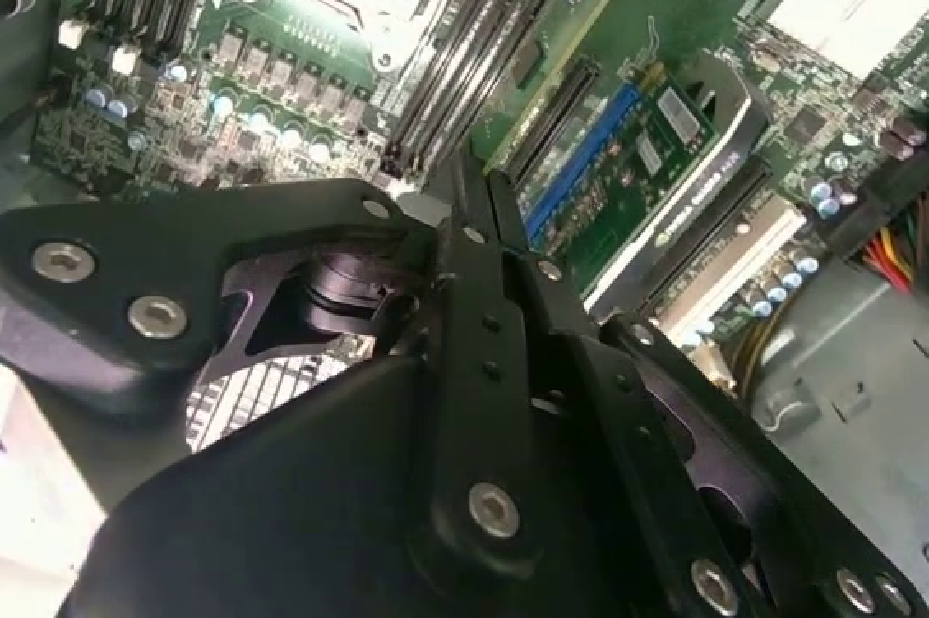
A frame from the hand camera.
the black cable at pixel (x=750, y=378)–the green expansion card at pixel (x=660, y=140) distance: 14.9 centimeters
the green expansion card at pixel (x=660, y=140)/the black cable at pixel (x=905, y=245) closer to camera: the green expansion card
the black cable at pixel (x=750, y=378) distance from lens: 29.4 centimeters
